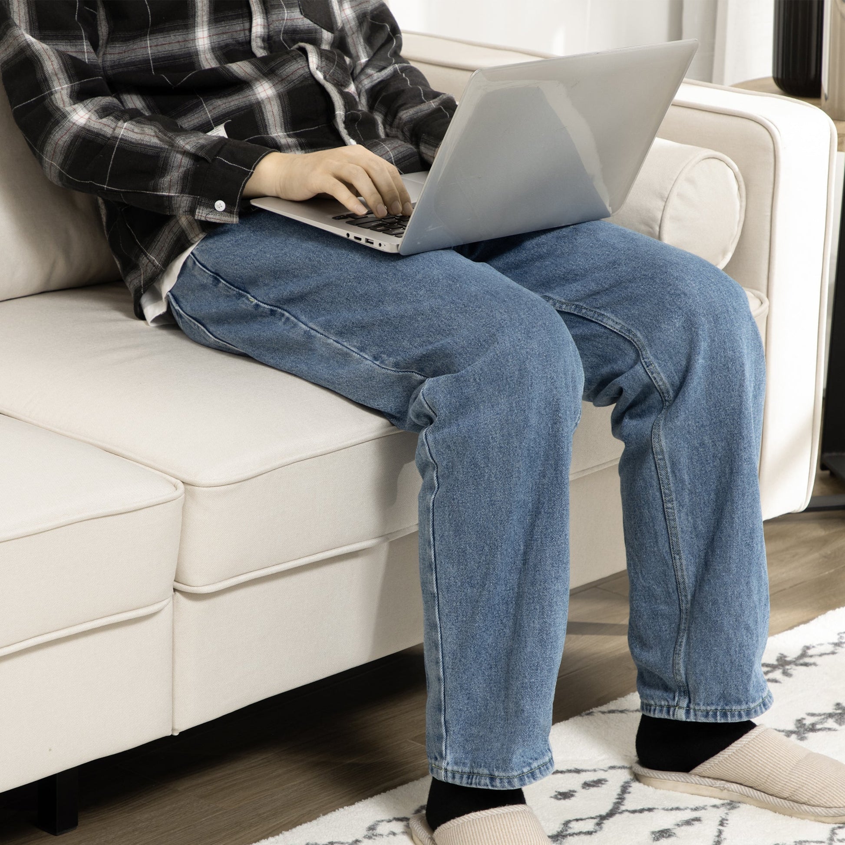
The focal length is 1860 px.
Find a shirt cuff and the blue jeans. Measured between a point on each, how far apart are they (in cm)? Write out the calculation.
Shirt cuff: at (227, 180), depth: about 199.8 cm
Blue jeans: at (516, 448), depth: about 181.8 cm
Difference in the image plane: about 41.5 cm
Depth difference = 199.8 - 181.8 = 18.0 cm
Straight-line distance = sqrt(difference in the image plane^2 + depth difference^2) = sqrt(41.5^2 + 18.0^2) = 45.2 cm
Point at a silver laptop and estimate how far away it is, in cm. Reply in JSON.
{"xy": [526, 151], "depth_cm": 186.3}
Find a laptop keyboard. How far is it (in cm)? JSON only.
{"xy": [377, 222], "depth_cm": 199.0}
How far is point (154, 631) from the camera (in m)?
1.83
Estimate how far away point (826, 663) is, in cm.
228.3
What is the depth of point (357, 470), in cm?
192.5
